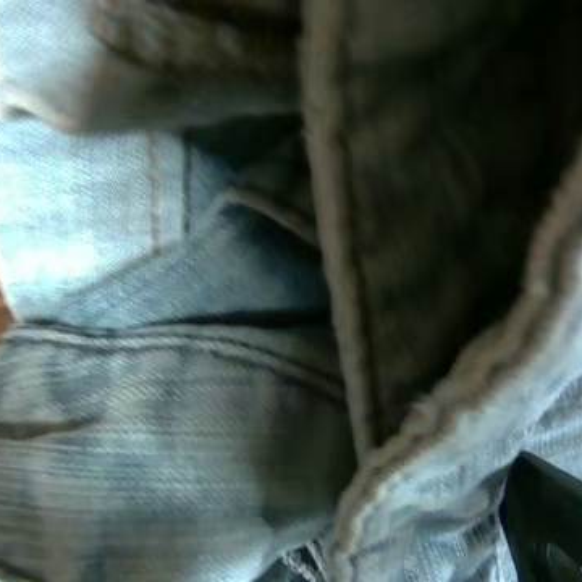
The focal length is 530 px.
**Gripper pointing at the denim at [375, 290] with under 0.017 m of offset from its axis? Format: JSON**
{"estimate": false}

